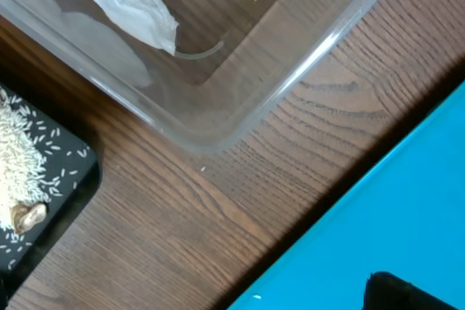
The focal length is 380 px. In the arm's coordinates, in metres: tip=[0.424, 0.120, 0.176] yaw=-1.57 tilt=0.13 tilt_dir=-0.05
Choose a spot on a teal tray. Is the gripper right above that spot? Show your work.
Teal tray: at (444, 219)
Spot straight below the gripper: (182, 118)
Offset right in the picture ≈ 0.200 m
Offset up in the picture ≈ -0.077 m
Picture right, in the arm's axes = (cos(yaw), sin(yaw)) = (cos(-1.57), sin(-1.57)) = (0.001, -1.000)
Picture up, in the arm's axes = (-sin(yaw), cos(yaw)) = (1.000, 0.001)
Move = offset right × picture right + offset up × picture up = 0.200 × (0.001, -1.000) + (-0.077) × (1.000, 0.001) = (-0.077, -0.200) m
New position = tip + move = (0.424, 0.120) + (-0.077, -0.200) = (0.347, -0.080) m
Length of the move = √((-0.077)² + (-0.200)²) = 0.214 m
Lined up (within 0.02 m)? 0.214 ≥ 0.02, so no
